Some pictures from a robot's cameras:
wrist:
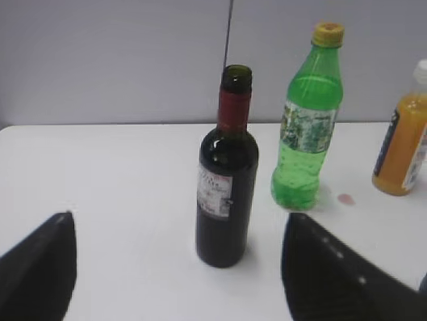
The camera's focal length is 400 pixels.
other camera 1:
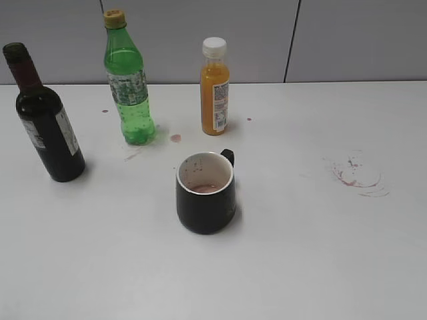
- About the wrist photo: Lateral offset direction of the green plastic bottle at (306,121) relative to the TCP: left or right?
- For the green plastic bottle at (306,121), it's right.
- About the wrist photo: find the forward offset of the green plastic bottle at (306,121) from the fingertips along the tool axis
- 13.0 inches or so.
